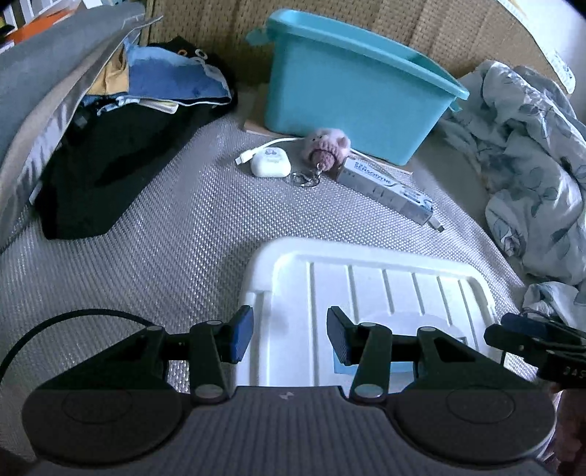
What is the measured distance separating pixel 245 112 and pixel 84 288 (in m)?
0.322

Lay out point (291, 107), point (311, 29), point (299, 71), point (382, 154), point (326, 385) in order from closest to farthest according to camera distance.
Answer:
point (326, 385), point (311, 29), point (299, 71), point (291, 107), point (382, 154)

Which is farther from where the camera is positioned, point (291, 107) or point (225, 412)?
point (291, 107)

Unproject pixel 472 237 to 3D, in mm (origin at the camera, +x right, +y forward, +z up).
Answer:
(256, 322, 10)

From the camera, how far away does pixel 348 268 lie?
0.727 ft

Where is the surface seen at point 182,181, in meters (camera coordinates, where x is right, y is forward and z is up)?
(-0.109, 0.258, 0.065)

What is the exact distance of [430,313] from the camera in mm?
213

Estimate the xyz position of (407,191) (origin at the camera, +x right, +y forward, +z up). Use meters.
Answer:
(0.138, 0.298, 0.064)

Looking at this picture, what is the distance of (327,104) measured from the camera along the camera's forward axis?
300mm

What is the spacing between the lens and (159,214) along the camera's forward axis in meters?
0.229

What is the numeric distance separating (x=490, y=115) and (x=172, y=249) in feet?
1.779

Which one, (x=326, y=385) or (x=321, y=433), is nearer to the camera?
(x=321, y=433)

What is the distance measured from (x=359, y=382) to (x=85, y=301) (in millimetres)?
200

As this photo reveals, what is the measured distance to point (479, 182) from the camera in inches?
15.20

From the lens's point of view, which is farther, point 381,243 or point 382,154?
point 382,154

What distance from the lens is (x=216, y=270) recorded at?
20.9 centimetres

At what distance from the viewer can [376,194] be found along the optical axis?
0.989 feet

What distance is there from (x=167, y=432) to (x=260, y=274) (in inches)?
5.91

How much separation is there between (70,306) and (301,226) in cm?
21.6

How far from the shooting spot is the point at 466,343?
203mm

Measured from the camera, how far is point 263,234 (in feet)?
0.790

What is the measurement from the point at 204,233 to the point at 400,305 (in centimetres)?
17.7

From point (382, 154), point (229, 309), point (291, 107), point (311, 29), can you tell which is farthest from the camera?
point (382, 154)
